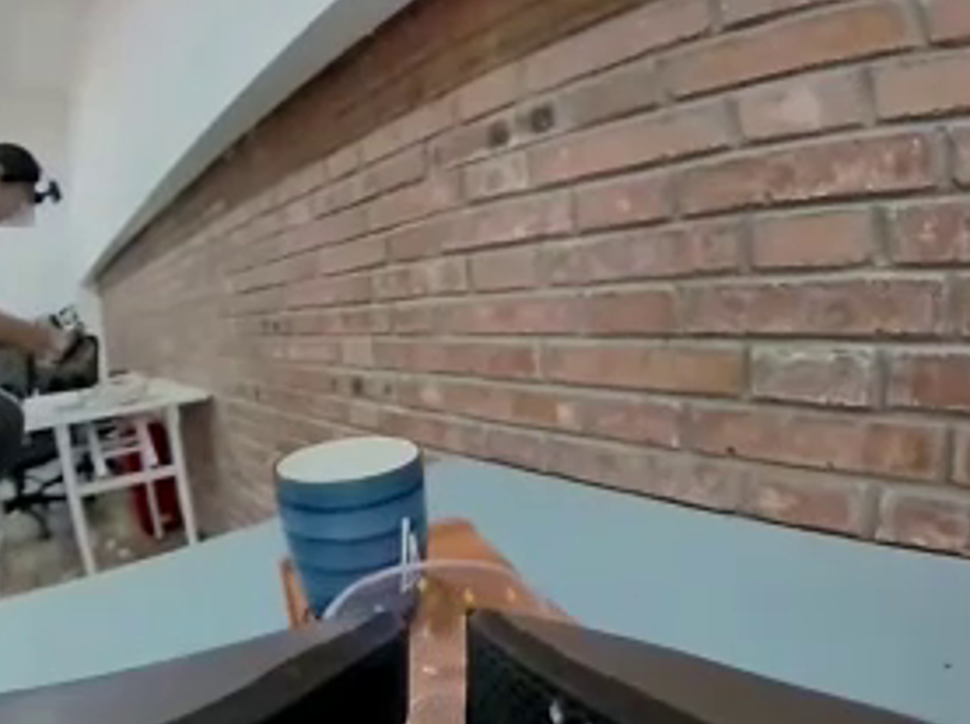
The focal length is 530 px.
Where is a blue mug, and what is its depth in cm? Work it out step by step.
Position in the image: (344, 512)
Edges: (286, 535), (425, 501)
Size in the image = sqrt((425 - 286)^2 + (535 - 501)^2) = 143 px
Physical size ≈ 6.8 cm
Depth = focal length * physical size / size in the image = 530 * 6.8 / 143 = 25.2 cm
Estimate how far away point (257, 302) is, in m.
1.28
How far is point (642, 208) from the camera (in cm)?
50.5
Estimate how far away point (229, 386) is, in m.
1.53
